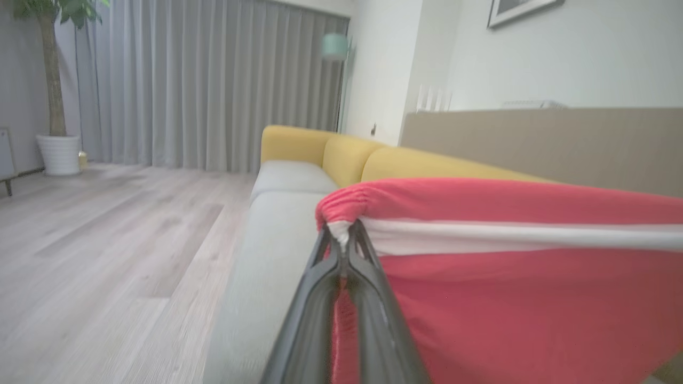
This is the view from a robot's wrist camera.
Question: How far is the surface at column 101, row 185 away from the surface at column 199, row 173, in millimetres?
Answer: Around 992 millimetres, point to point.

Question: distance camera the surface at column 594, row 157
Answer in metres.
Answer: The surface at column 594, row 157 sits about 0.680 metres away.

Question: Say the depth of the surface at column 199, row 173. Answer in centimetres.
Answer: 312.7 centimetres.

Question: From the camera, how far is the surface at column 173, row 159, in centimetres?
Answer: About 326.9 centimetres from the camera.

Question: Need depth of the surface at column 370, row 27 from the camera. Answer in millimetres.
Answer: I'd say 2509 millimetres.

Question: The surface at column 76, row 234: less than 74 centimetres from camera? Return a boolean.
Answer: False

